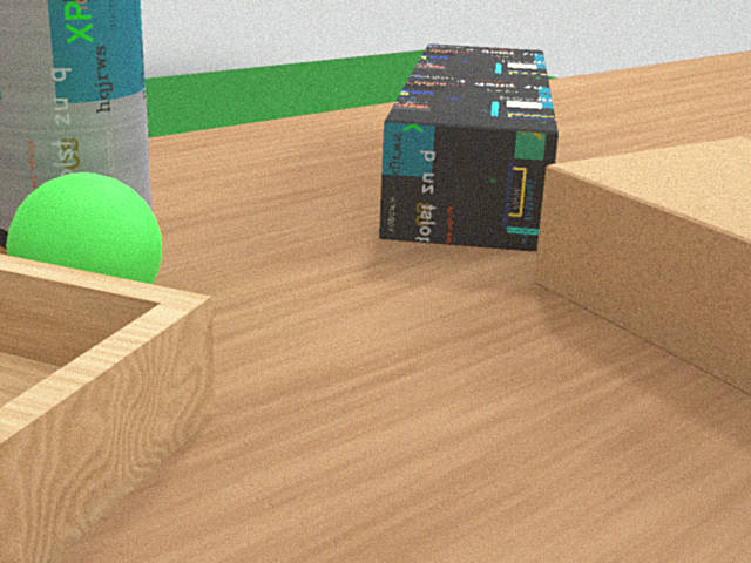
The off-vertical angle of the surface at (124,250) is 13°.
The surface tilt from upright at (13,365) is 90°.
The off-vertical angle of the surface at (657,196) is 90°.
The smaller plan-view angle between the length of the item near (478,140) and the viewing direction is 7°.
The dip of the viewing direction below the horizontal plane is 22°.
